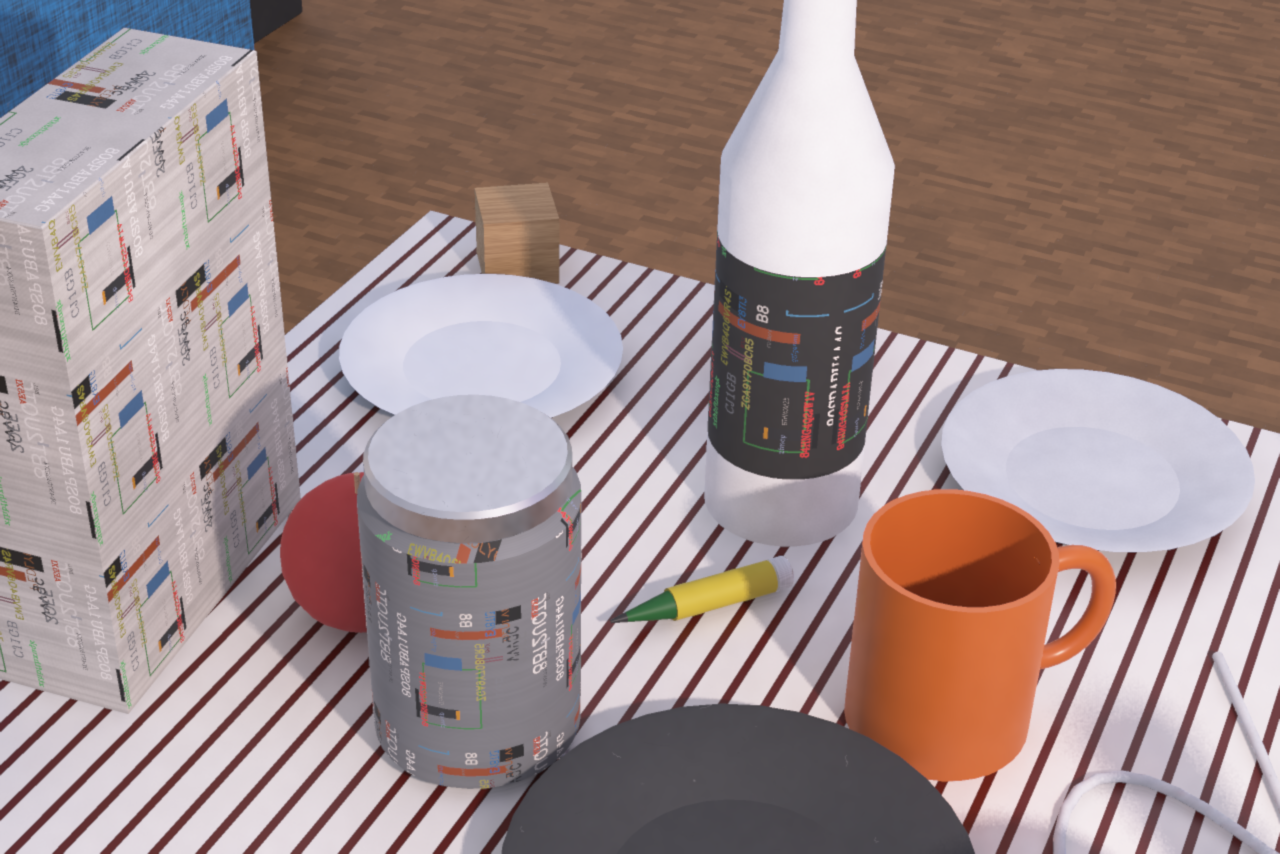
i need the depth for the mug seen at (958, 658)
[mm] Digits only.
779

What is the direct line distance between the block seen at (517, 231) and the box seen at (135, 362)? [mm] Digits only.
361

What depth would a depth sensor at the camera report for the block seen at (517, 231)? [mm] Digits only.
1109

Please report the distance between the lens and pixel (526, 339). [mm] Digits only.
1078

Tell me the distance between the camera and the marker seen at (714, 592). [mm] Digits only.
894

Based on this photo, what's the distance between the mug seen at (958, 658) and the marker seen at (714, 592)? [mm] Digits only.
148

What is the Euclidean distance between pixel (167, 432) and pixel (523, 507)? [mm] Digits only.
180

Estimate the distance from the camera to the box seen at (135, 362). [mm] Digits only.
784

